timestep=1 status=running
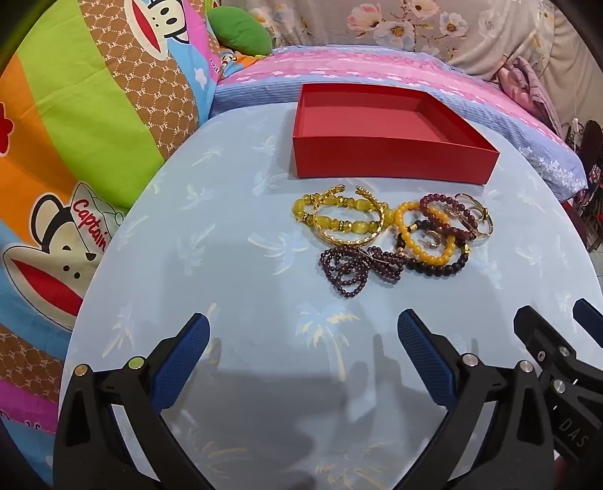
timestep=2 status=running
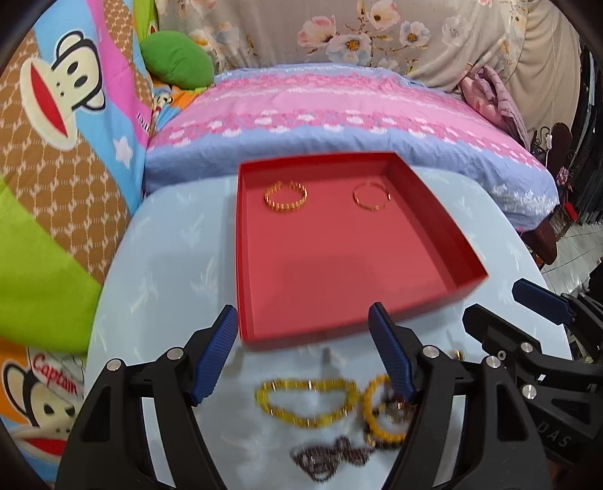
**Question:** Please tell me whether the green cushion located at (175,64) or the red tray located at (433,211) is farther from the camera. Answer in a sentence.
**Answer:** I'd go with the green cushion.

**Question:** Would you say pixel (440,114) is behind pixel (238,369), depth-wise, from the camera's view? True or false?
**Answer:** true

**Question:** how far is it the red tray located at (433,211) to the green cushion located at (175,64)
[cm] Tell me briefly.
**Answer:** ~85.1 cm

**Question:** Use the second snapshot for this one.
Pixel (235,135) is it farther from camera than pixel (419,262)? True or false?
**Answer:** true

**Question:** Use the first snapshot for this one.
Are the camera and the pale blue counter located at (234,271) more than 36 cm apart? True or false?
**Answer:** false

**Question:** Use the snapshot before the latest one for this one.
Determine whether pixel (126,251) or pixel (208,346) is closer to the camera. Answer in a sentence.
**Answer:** Pixel (208,346) is closer to the camera.

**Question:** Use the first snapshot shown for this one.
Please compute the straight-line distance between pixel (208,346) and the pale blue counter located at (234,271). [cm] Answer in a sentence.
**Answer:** I'd say 6.1 cm.

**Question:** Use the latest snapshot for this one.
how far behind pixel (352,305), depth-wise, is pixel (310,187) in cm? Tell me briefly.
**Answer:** 11.7 cm behind.

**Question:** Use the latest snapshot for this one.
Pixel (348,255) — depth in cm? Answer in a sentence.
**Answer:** It's about 26.0 cm away.

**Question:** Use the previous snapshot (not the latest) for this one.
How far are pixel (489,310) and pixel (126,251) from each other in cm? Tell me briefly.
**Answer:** About 34.3 cm apart.

